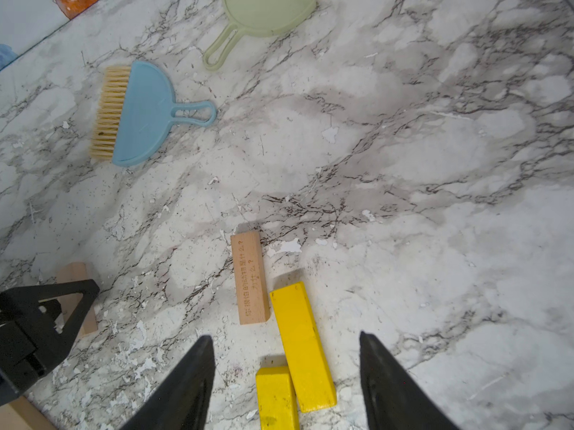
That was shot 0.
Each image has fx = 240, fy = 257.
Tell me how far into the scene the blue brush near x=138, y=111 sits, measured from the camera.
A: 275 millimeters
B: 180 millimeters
A

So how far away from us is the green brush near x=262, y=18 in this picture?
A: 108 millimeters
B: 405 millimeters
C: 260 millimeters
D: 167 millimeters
C

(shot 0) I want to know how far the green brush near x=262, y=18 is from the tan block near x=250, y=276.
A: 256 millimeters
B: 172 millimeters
A

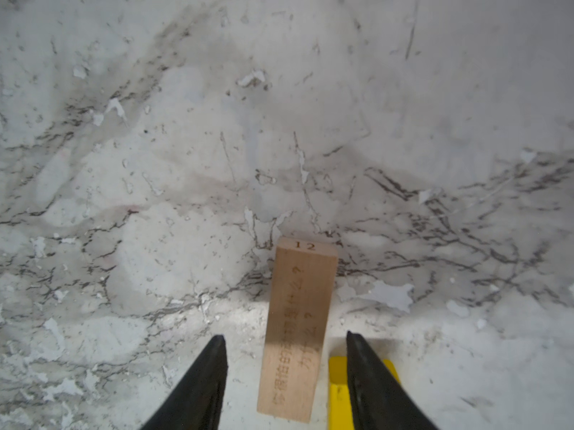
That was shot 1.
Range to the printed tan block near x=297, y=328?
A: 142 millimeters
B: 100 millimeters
B

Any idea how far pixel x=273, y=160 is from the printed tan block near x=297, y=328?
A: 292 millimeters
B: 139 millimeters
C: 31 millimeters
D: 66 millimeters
D

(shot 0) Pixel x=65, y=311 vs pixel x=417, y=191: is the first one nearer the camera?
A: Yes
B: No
B

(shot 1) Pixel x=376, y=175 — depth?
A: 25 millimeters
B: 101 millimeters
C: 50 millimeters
B

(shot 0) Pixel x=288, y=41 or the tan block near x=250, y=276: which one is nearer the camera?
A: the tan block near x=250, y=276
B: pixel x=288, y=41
A

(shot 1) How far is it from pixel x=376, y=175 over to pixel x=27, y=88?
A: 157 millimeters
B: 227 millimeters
A

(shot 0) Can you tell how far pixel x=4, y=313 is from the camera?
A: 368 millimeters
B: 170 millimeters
B

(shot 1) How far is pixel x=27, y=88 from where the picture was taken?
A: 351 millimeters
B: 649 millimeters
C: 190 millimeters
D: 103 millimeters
D

